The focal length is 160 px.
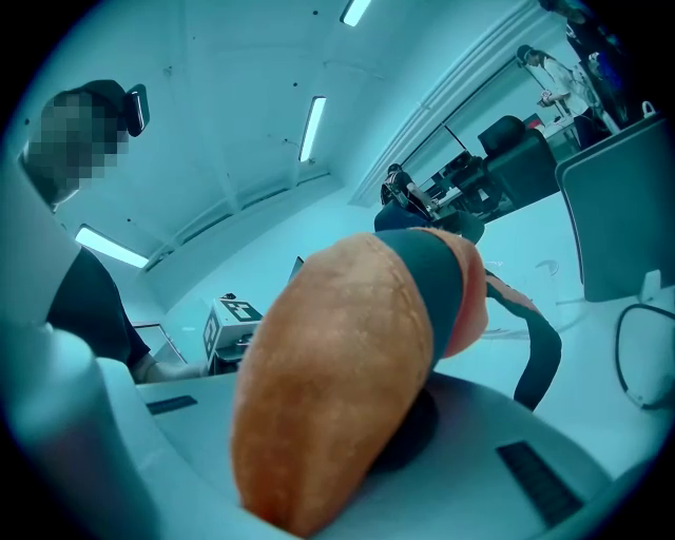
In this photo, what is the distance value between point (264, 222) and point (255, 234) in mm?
306

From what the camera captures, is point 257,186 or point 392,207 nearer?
point 392,207

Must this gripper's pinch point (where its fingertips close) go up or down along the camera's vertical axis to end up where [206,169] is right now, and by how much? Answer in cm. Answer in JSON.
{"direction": "up", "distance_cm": 155.4}

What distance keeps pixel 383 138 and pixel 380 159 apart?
17.33 inches

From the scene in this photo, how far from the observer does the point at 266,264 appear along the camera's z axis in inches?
104.05

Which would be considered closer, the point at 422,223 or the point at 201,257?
the point at 422,223

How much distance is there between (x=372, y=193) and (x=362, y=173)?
1.695 ft

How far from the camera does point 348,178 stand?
10.878ft

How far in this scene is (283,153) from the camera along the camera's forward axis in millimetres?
2375

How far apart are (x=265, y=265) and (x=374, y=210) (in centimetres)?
266.1

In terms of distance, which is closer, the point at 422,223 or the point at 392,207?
the point at 422,223

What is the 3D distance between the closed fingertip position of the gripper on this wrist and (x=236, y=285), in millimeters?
2935

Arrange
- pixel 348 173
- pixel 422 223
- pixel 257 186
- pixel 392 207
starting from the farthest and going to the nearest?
pixel 348 173 → pixel 257 186 → pixel 392 207 → pixel 422 223

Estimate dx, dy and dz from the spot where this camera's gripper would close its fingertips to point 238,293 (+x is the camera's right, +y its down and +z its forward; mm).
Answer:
(-1713, 287, 2318)

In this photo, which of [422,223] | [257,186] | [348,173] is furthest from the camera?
[348,173]

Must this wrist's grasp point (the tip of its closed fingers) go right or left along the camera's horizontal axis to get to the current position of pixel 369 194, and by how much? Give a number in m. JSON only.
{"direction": "right", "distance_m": 0.652}

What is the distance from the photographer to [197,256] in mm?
2359

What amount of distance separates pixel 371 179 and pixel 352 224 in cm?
97.0

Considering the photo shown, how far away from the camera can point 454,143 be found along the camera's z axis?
5.945ft

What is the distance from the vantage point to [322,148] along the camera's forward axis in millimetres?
2783

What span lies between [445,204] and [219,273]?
150.30 inches

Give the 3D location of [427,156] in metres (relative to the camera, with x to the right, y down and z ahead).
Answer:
(1.520, -2.051, 2.228)

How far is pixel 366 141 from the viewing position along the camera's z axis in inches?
97.30

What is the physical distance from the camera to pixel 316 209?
10.362 ft

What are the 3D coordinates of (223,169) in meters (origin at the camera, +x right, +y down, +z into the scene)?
(-1.698, -1.508, 1.756)

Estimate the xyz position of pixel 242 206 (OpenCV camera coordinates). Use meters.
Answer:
(-1.970, -1.348, 2.759)

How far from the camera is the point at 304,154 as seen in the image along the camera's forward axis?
2.122 m
